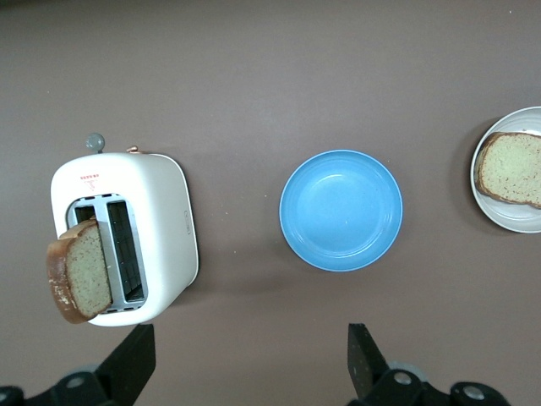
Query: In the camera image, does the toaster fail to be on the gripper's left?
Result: No
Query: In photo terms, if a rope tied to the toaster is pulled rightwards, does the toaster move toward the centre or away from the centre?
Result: Toward the centre
